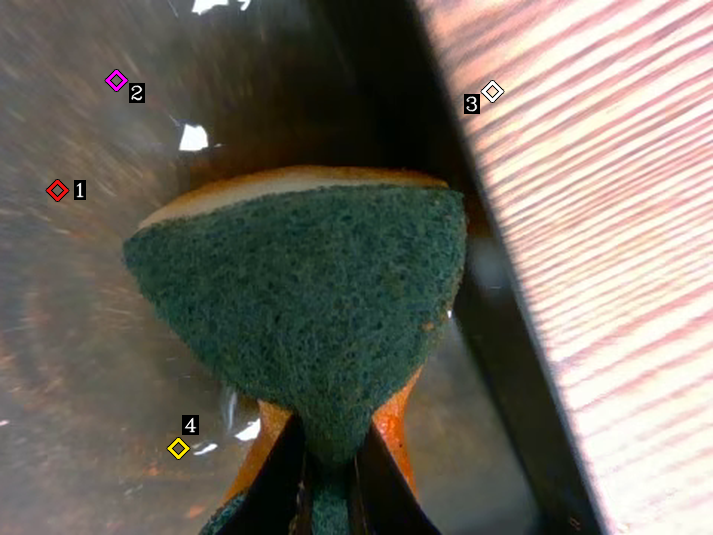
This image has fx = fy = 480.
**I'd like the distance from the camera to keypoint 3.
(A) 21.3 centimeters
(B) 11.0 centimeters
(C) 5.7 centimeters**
B

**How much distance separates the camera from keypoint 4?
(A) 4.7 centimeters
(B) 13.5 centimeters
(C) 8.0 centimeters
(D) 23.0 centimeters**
B

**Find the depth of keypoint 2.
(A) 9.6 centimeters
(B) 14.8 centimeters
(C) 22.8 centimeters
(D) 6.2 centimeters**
A

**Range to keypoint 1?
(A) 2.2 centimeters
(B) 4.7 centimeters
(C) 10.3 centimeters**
C

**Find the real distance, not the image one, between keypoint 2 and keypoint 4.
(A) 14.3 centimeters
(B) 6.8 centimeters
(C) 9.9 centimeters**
C

